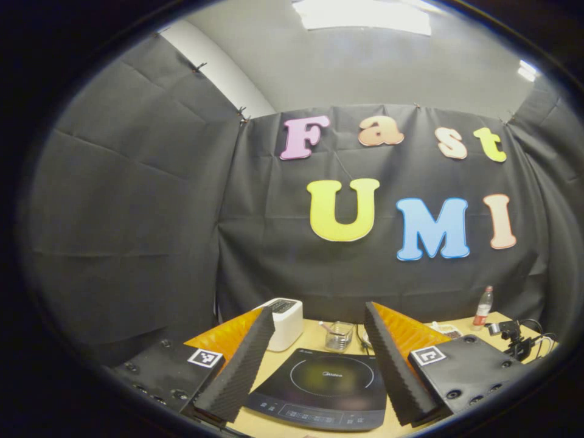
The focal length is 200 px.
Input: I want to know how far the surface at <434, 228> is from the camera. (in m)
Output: around 0.735 meters
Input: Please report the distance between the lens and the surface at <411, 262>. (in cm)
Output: around 74.6 centimeters
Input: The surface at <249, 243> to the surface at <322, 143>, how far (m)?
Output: around 0.771 meters
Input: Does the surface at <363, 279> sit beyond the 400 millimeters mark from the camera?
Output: yes
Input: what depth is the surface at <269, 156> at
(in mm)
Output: around 1160 millimeters
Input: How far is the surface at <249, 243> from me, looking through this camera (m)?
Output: around 1.034 meters
